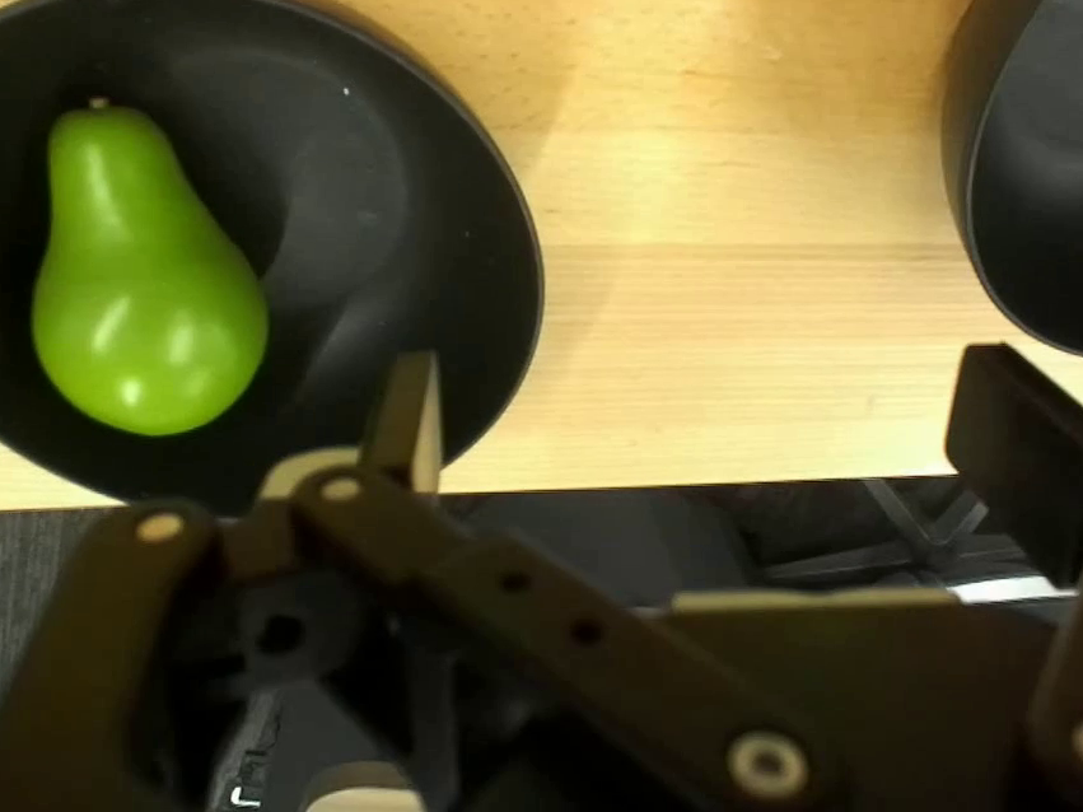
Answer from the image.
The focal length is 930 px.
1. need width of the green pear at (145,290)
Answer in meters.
approximately 0.060 meters
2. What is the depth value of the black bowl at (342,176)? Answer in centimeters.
approximately 28.8 centimeters
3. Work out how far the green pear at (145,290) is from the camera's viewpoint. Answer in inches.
approximately 10.3 inches
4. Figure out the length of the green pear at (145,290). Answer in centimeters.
approximately 8.5 centimeters
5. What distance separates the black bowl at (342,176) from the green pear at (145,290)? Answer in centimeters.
approximately 6.7 centimeters
